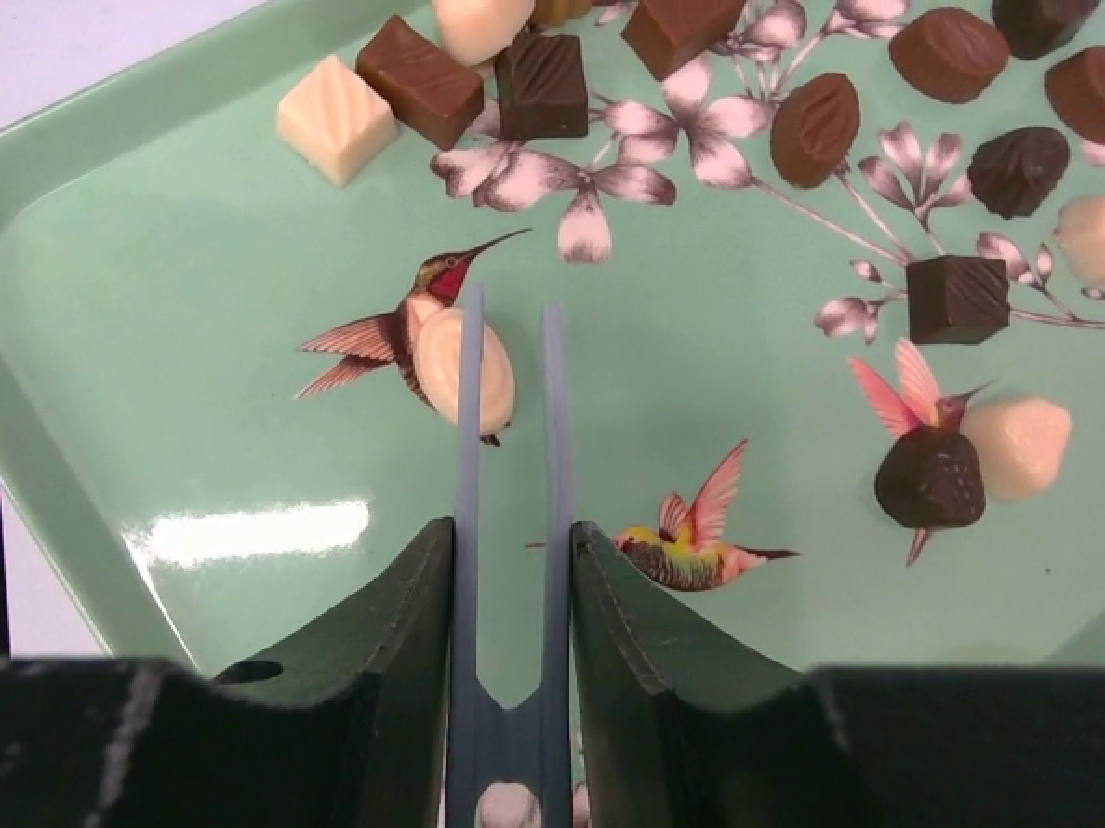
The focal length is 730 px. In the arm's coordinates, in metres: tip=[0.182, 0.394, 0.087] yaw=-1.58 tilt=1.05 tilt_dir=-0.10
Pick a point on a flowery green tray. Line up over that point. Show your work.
Flowery green tray: at (131, 259)
Where the gripper would land: (482, 541)
Offset right in the picture ≈ -0.102 m
Offset up in the picture ≈ 0.080 m
Picture right, in the arm's axes = (cos(yaw), sin(yaw)) = (cos(-1.58), sin(-1.58)) = (-0.009, -1.000)
Picture up, in the arm's axes = (-sin(yaw), cos(yaw)) = (1.000, -0.009)
Move = offset right · picture right + offset up · picture up = -0.102 · (-0.009, -1.000) + 0.080 · (1.000, -0.009) = (0.081, 0.101) m
New position = tip + move = (0.182, 0.394) + (0.081, 0.101) = (0.263, 0.495) m
Distance to move = √(0.081² + 0.101²) = 0.129 m
Lined up already (within 0.02 m)? 0.129 ≥ 0.02, so no
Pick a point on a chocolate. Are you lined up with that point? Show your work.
Chocolate: at (432, 93)
Where the gripper would land: (482, 541)
Offset right in the picture ≈ -0.017 m
Offset up in the picture ≈ 0.129 m
Picture right, in the arm's axes = (cos(yaw), sin(yaw)) = (cos(-1.58), sin(-1.58)) = (-0.009, -1.000)
Picture up, in the arm's axes = (-sin(yaw), cos(yaw)) = (1.000, -0.009)
Move = offset right · picture right + offset up · picture up = -0.017 · (-0.009, -1.000) + 0.129 · (1.000, -0.009) = (0.129, 0.016) m
New position = tip + move = (0.182, 0.394) + (0.129, 0.016) = (0.311, 0.410) m
Distance to move = √(0.129² + 0.016²) = 0.130 m
Lined up (within 0.02 m)? 0.130 ≥ 0.02, so no
